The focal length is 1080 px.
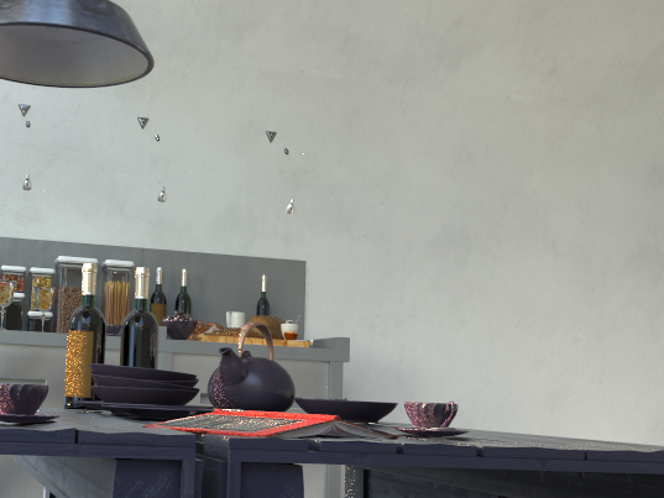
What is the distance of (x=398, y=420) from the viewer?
16.7ft

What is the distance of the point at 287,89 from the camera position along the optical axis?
16.7ft

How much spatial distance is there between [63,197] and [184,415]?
2937 mm

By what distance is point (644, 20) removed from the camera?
17.7 feet

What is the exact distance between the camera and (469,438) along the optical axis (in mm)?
1778

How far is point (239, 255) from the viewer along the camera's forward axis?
4.91 metres

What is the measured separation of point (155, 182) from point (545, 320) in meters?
2.04

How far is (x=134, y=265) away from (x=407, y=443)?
10.9 feet

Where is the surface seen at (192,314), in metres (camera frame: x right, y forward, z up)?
(-0.63, 4.79, -0.29)

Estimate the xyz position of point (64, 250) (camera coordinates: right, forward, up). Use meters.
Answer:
(-1.16, 4.62, 0.00)

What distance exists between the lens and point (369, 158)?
205 inches

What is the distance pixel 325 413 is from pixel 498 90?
3435 mm

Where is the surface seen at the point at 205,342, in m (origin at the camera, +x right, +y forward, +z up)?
(-0.50, 4.22, -0.37)

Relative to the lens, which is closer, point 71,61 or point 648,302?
point 71,61

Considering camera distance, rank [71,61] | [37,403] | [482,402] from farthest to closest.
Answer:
[482,402], [71,61], [37,403]

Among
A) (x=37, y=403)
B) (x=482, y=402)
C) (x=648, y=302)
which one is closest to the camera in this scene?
(x=37, y=403)

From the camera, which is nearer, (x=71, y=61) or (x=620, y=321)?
(x=71, y=61)

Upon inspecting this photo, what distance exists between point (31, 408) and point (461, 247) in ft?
13.3

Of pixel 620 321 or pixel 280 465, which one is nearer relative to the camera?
pixel 280 465

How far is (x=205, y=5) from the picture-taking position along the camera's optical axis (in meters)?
4.78

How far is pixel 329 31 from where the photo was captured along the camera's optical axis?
5019mm

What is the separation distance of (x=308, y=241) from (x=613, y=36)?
1805mm

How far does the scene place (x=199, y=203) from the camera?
4.87m
